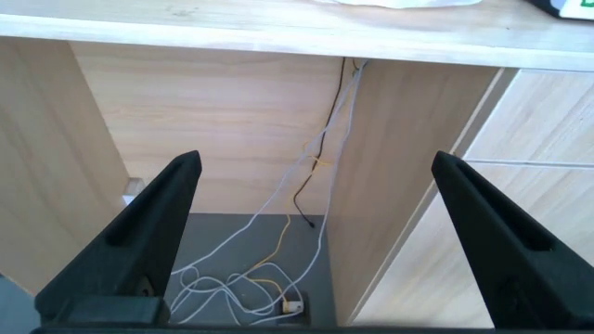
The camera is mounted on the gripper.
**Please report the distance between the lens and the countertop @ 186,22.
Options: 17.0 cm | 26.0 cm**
26.0 cm

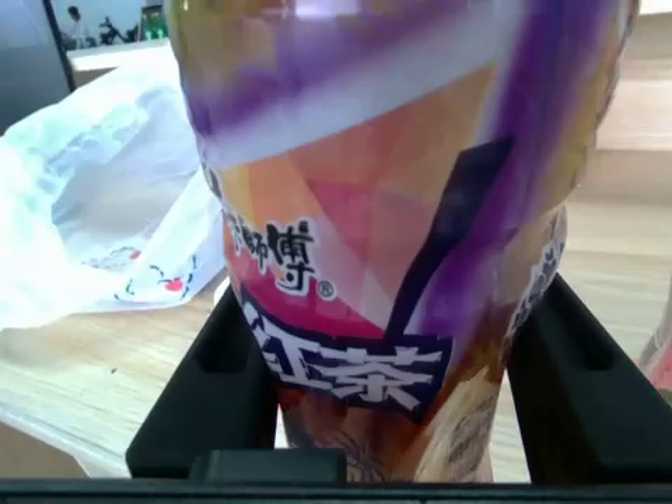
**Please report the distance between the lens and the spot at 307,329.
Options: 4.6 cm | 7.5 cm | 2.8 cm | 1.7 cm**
7.5 cm

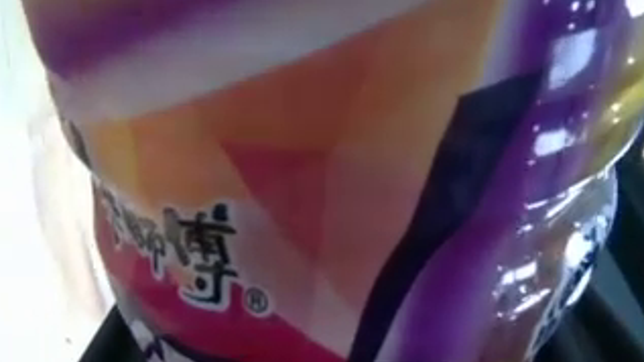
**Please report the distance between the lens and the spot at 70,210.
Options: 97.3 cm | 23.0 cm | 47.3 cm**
47.3 cm

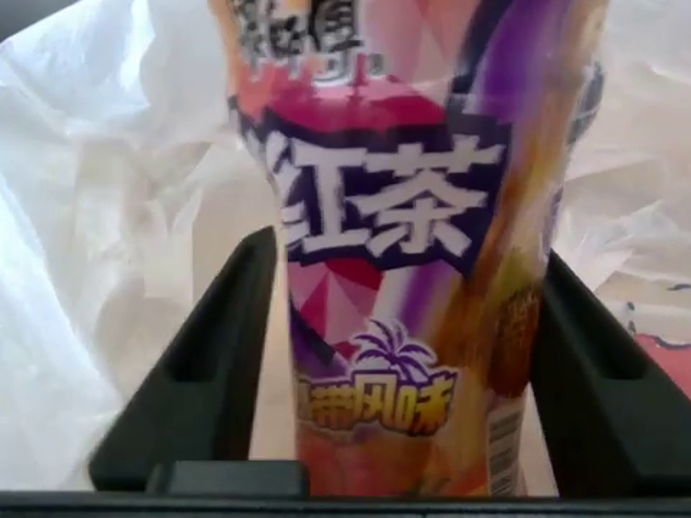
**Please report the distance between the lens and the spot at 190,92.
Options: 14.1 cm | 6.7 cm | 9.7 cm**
14.1 cm

